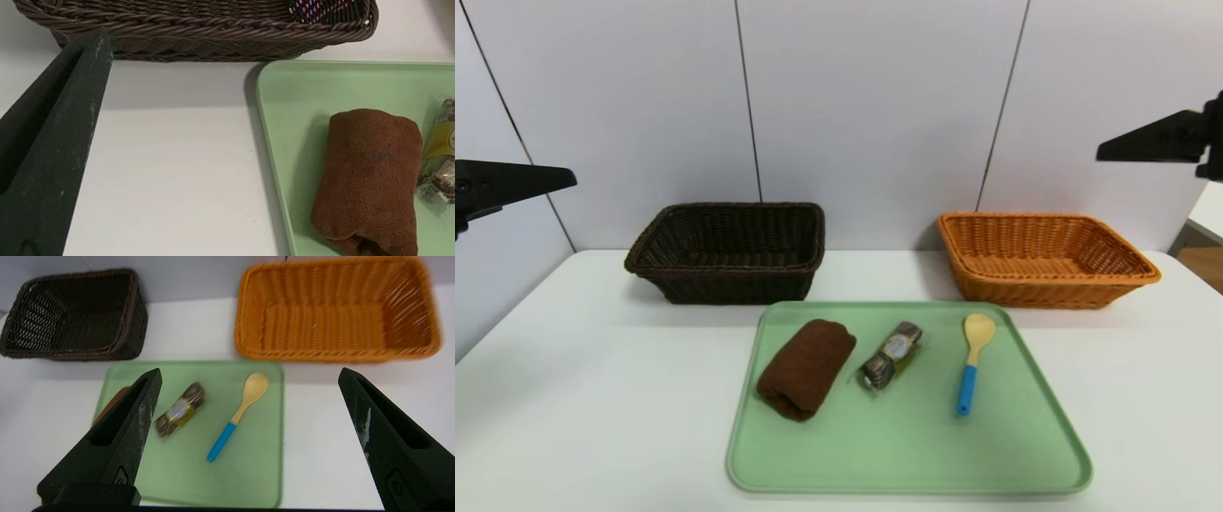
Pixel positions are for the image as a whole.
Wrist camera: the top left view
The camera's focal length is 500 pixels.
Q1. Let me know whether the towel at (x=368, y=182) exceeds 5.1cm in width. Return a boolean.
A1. True

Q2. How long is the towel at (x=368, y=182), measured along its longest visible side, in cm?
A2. Roughly 11.1cm

